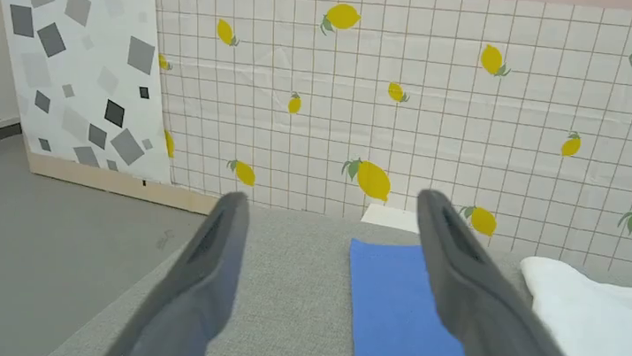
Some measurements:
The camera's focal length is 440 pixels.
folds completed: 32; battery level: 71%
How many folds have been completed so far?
So far, 32 folds have been completed.

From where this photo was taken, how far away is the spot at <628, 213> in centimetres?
88.3

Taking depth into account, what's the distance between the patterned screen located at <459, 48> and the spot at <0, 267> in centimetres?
118.0

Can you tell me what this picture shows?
Two grey gripper fingers reach over a grey surface with a flat blue item and a white item on it, in front of panels patterned with lemons on a grid and with grey squares.

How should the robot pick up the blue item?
It looks like a flat piece of cloth, so pinching it gently by an edge or corner and lifting slowly should work.

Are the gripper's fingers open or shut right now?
The gripper is open, with a wide gap between its two fingers.

